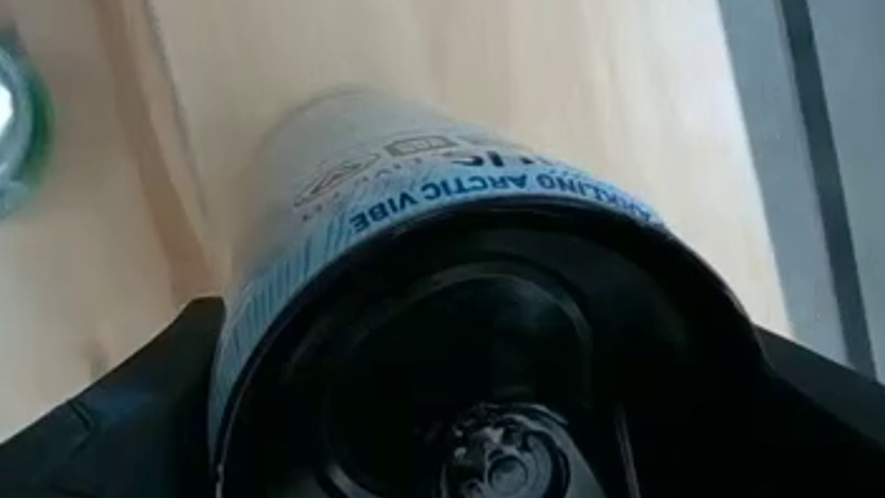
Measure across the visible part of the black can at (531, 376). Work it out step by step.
True span ≈ 5.6 cm
Edges: (214, 376), (763, 376)
Apparent span = 763 − 214 = 549 px
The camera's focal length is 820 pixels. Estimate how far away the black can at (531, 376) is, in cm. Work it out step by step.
Depth = focal length × true span / apparent span = 820 × 5.6 / 549 = 8.4 cm
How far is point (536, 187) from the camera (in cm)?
7.5
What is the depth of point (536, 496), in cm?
7.8
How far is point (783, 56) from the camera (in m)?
1.614
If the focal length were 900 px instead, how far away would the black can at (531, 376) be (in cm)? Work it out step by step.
Depth = focal length × true span / apparent span = 900 × 5.6 / 549 = 9.2 cm
